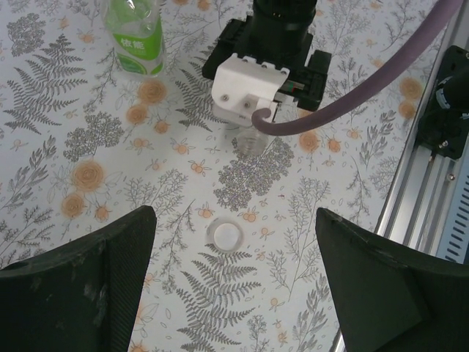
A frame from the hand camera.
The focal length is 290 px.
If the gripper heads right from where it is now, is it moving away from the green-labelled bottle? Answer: Yes
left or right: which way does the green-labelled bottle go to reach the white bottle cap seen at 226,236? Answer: Right
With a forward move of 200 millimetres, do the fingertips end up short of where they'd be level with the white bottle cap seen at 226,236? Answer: No
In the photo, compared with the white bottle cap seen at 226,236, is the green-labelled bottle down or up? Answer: Up
